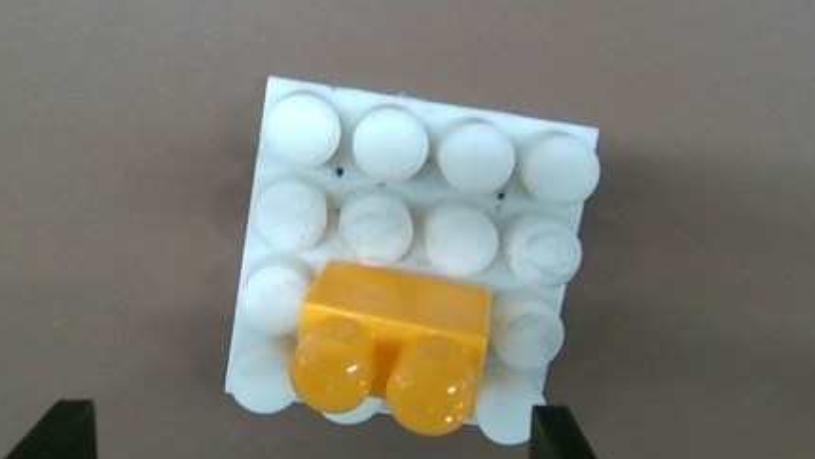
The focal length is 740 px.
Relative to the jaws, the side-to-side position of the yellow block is 1.7cm to the right.
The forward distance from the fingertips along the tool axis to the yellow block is 7.9cm.
